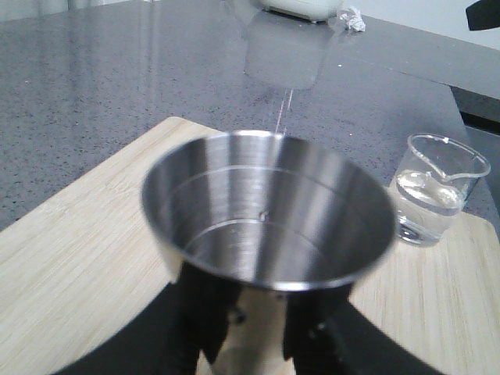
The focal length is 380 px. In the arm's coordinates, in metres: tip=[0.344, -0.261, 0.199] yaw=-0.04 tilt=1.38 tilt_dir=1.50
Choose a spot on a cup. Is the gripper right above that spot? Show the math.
Cup: pixel (438, 173)
Going straight down, the gripper lands at: (249, 281)
Gap right in the image: about 0.127 m
Gap up in the image: about 0.127 m
Image right, in the arm's axes = (cos(yaw), sin(yaw)) = (cos(-0.04), sin(-0.04)) = (0.999, -0.040)
Image up, in the arm's axes = (-sin(yaw), cos(yaw)) = (0.040, 0.999)
Move = gap right * image right + gap up * image up = 0.127 * (0.999, -0.040) + 0.127 * (0.040, 0.999) = (0.132, 0.122) m
New position = tip + move = (0.344, -0.261) + (0.132, 0.122) = (0.476, -0.139) m
Length of the move = sqrt(0.132^2 + 0.122^2) = 0.180 m
Lined up (within 0.02 m)? 0.180 >= 0.02, so no
